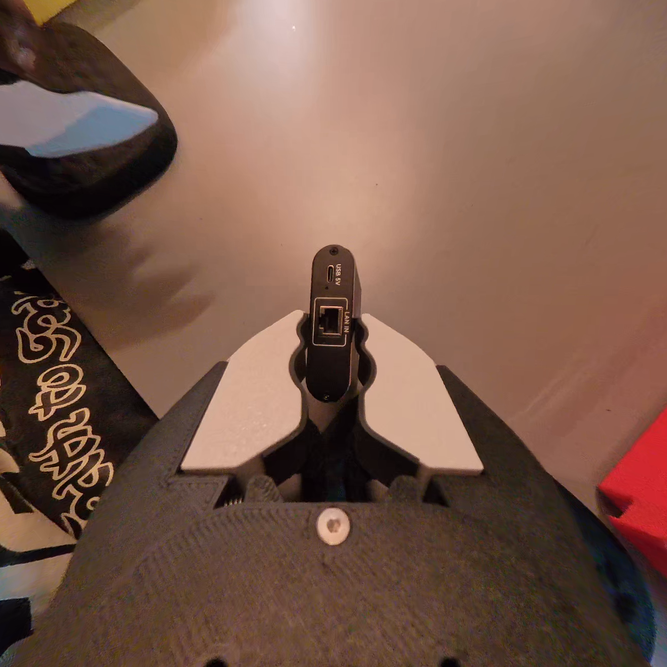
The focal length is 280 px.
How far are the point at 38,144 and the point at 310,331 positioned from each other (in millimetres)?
143

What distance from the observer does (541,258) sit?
19.9 centimetres

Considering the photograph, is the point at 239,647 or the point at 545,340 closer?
the point at 239,647

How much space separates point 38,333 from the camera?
0.18m

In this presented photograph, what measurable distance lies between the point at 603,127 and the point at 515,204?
10.4 centimetres

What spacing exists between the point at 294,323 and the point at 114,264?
17.9 centimetres

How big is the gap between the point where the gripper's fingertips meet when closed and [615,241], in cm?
21.8

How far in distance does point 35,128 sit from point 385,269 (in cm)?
18.8

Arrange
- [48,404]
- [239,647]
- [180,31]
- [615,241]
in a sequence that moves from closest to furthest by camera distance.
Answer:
[239,647] → [48,404] → [615,241] → [180,31]

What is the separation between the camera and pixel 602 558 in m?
0.14

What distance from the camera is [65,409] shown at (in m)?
0.17

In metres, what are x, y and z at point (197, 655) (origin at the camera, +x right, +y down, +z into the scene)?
(-0.018, 0.043, 0.037)

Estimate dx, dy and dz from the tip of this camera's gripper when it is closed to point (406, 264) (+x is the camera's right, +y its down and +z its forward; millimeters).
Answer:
(53, -41, 57)

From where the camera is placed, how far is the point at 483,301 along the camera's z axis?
194mm

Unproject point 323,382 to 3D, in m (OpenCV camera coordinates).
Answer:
(-0.005, 0.023, 0.134)

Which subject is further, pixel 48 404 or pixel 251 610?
pixel 48 404

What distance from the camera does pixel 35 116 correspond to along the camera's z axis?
0.384 ft

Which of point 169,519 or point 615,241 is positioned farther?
point 615,241

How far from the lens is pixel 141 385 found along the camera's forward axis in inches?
7.35

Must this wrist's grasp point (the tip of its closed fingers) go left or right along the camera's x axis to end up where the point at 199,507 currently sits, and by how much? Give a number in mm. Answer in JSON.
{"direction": "left", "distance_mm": 27}

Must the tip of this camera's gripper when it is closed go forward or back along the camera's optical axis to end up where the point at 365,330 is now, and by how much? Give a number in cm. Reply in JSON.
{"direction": "back", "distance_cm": 3.1}

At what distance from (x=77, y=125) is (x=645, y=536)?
30.3cm

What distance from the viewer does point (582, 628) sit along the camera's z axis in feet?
0.13

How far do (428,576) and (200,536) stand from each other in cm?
3.8

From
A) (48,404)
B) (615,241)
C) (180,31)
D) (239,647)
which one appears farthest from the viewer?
(180,31)

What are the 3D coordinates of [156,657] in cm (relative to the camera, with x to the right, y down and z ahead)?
(-2.3, 4.3, 3.7)

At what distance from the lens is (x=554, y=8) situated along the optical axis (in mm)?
254
